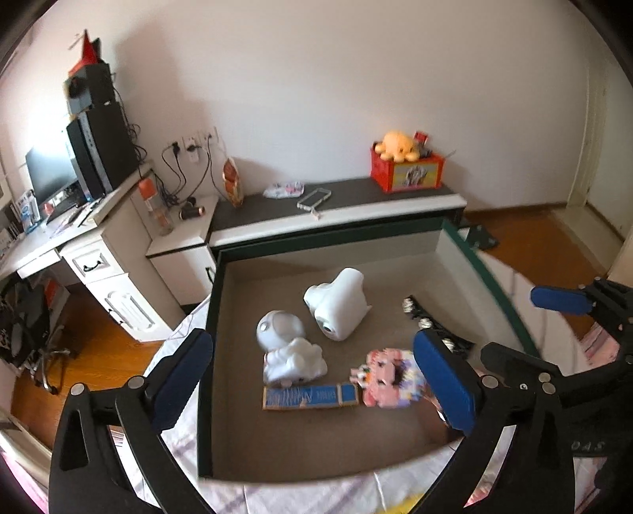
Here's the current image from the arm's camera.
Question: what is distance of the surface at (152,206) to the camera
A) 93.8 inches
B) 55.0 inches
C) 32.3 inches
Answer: C)

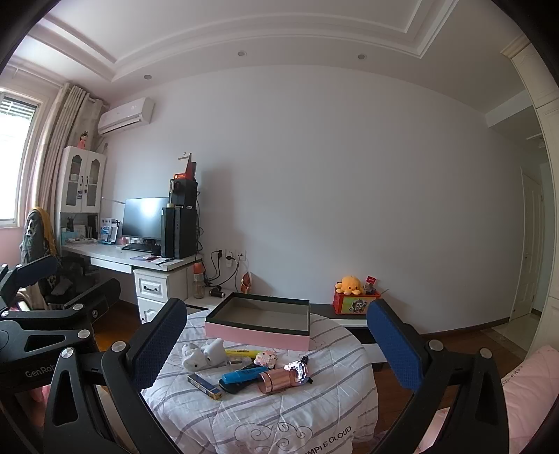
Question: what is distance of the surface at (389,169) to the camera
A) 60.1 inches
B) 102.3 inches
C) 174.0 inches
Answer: A)

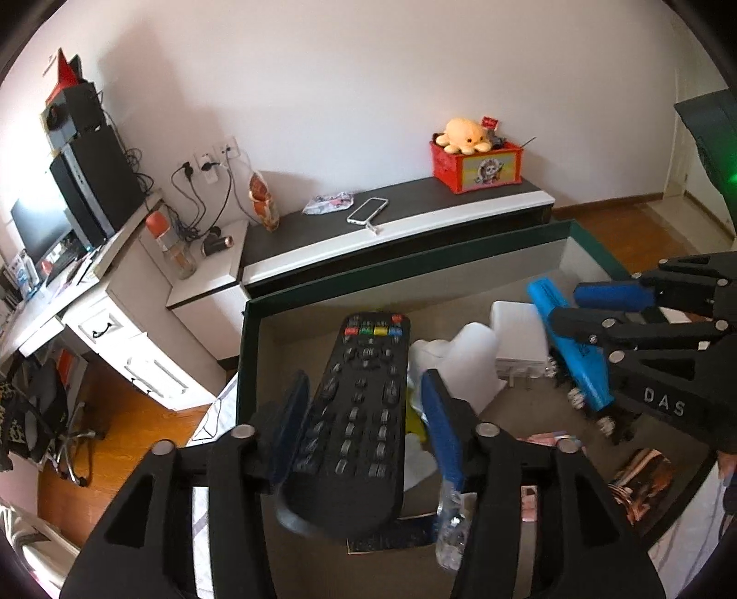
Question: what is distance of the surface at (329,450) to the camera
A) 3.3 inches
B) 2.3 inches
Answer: A)

